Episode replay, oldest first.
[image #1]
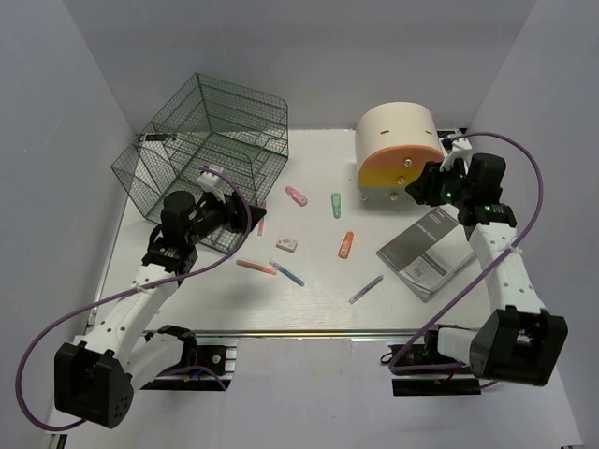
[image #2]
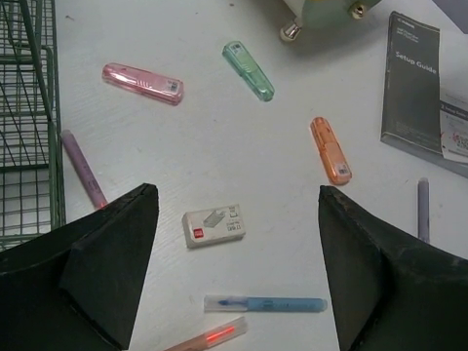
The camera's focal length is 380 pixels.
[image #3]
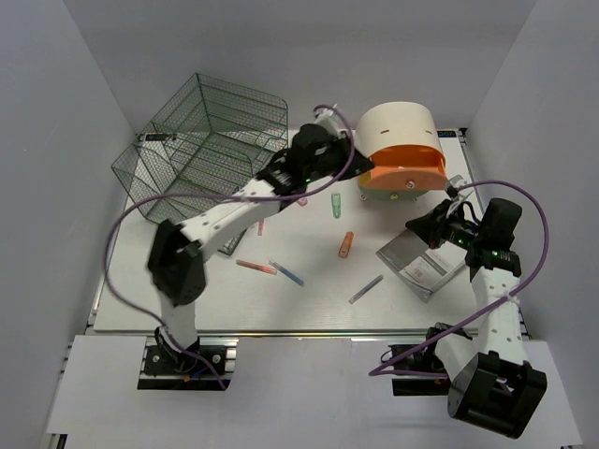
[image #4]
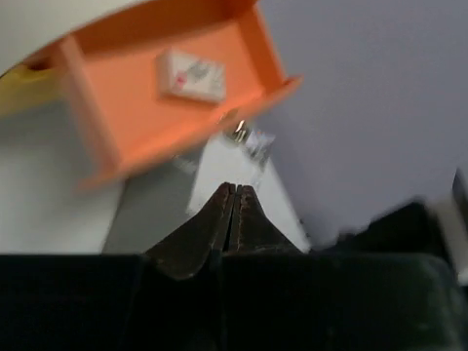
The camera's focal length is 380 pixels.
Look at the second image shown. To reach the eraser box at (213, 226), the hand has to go left.
